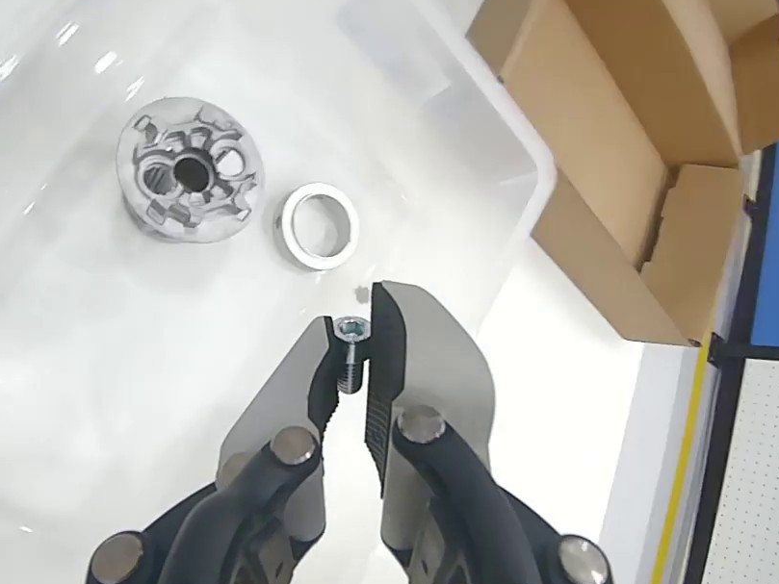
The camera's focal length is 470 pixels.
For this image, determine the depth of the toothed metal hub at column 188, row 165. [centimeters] 17.8 cm
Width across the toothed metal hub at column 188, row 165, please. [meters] 0.053 m
